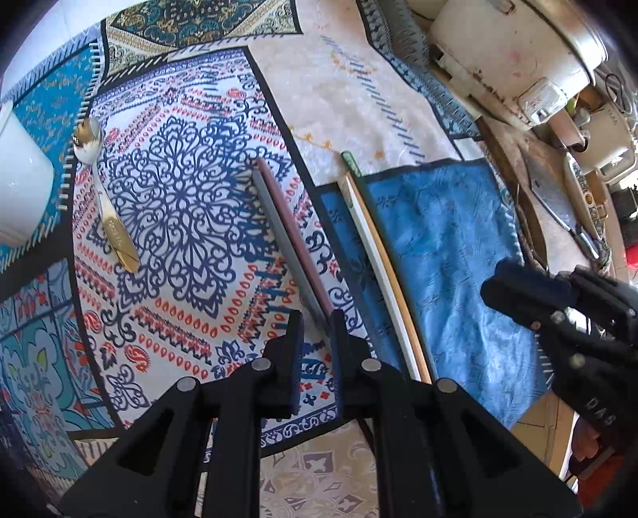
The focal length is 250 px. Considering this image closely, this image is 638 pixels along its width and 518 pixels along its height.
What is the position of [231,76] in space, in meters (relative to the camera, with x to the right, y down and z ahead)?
(-0.077, -0.158, 0.161)

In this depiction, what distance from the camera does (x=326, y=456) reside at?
0.11 m

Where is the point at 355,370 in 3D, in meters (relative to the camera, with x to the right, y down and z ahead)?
(0.012, 0.039, 0.078)

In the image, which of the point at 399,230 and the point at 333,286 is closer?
the point at 333,286

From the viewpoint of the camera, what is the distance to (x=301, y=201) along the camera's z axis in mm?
146

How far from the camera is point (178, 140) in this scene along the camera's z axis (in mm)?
135

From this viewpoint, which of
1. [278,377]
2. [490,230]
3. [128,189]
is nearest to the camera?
[278,377]

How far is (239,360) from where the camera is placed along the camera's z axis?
0.12m

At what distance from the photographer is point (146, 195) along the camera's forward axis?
0.400 ft

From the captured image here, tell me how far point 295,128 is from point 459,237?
149 millimetres

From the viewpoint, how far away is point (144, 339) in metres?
0.10

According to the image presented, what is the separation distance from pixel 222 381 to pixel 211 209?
0.10 meters

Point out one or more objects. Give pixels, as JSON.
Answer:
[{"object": "gold spoon", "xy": [104, 195]}]

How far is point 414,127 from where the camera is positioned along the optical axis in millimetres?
193

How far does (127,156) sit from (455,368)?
282mm

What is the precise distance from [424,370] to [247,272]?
126mm

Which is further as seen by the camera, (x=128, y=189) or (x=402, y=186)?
(x=402, y=186)

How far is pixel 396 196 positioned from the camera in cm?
16.4
